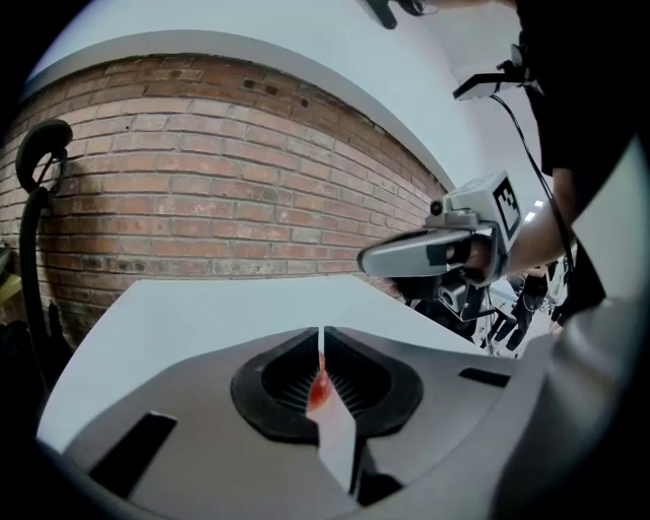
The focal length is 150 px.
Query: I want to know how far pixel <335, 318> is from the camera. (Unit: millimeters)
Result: 357 millimeters.
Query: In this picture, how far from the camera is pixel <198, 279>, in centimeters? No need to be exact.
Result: 38 centimeters.
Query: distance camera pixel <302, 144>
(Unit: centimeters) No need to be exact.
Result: 42 centimeters.
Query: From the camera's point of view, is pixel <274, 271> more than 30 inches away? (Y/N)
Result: N.
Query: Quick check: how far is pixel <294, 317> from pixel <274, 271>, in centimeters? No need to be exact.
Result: 21 centimeters.
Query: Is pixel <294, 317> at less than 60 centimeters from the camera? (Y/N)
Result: Y.
